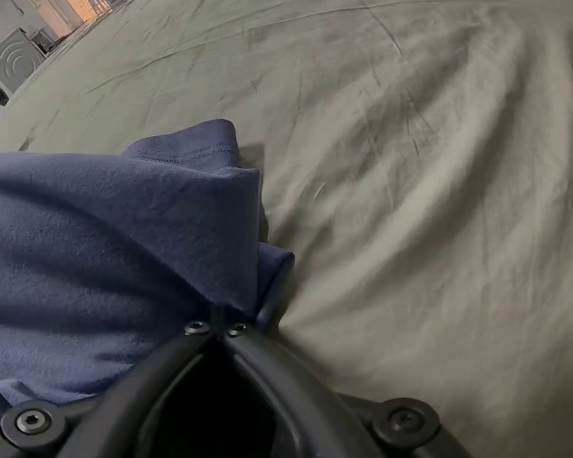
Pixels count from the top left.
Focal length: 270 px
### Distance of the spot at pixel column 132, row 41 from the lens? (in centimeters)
30.1 cm.

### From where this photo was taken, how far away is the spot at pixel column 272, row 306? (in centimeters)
10.1 cm.

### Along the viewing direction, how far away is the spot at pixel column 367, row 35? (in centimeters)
16.8 cm.

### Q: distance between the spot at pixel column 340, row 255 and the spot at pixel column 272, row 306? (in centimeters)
3.3 cm.

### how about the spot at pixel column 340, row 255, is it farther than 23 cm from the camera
No.

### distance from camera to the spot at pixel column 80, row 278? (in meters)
0.087 m.

